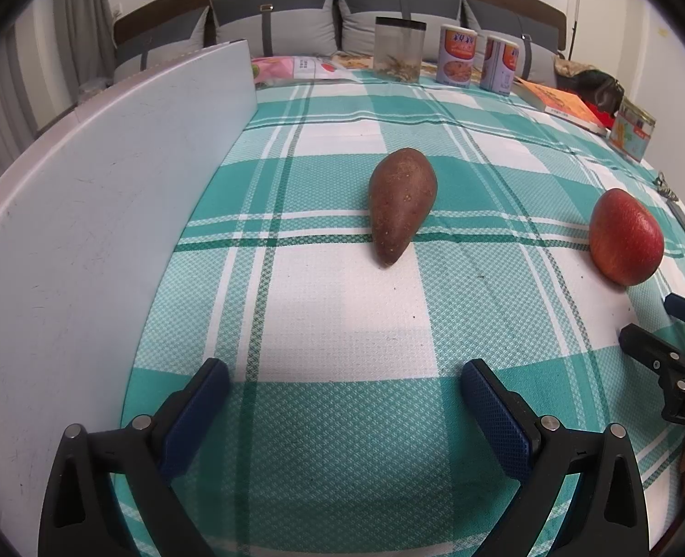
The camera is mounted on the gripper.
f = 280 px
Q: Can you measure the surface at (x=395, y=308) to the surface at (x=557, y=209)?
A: roughly 177 millimetres
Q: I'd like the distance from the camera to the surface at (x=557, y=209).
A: roughly 179 millimetres
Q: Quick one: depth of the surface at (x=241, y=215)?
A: roughly 172 millimetres
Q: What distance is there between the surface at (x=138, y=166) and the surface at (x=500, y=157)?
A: roughly 288 millimetres
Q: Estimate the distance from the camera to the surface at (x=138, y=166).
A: roughly 114 millimetres
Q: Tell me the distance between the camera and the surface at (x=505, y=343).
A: roughly 115 millimetres
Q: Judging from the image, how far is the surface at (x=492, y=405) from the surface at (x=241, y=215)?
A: roughly 171 millimetres
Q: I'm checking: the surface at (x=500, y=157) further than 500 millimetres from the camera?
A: nope
